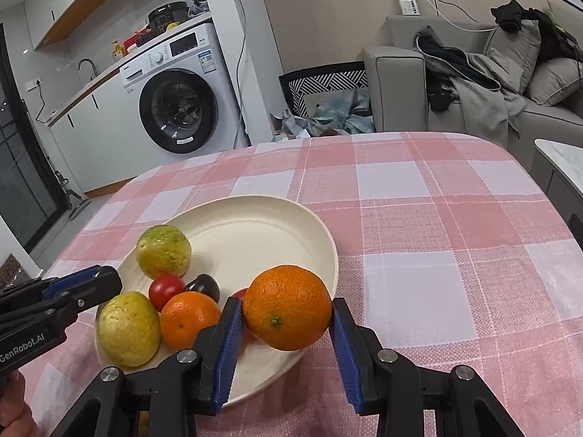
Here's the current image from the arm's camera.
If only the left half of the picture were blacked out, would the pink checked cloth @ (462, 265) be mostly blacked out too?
no
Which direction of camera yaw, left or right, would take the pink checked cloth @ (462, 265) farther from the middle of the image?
left
